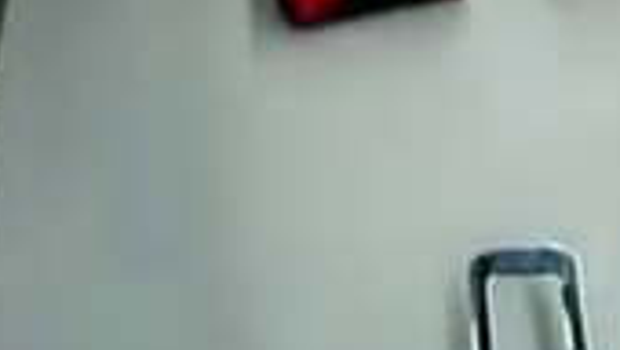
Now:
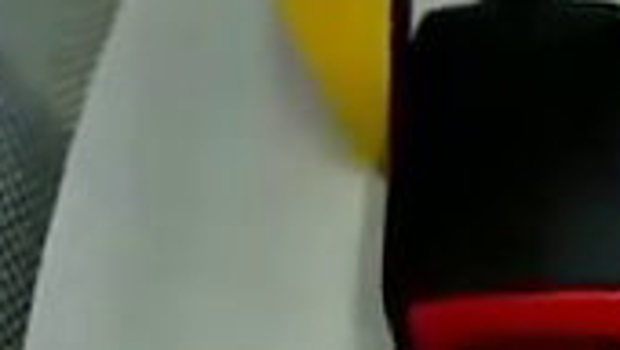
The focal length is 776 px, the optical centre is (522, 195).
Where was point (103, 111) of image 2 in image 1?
out of view
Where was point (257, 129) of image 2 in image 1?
out of view
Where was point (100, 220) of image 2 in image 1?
[39, 19]
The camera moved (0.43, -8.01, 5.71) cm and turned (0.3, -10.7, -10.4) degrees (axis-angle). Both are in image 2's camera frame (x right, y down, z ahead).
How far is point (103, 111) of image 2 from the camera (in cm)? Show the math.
In image 1: out of view, so can't triangulate
Depth ≈ 17.9 cm
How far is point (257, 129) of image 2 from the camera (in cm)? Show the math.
In image 1: out of view, so can't triangulate
Depth ≈ 17.4 cm
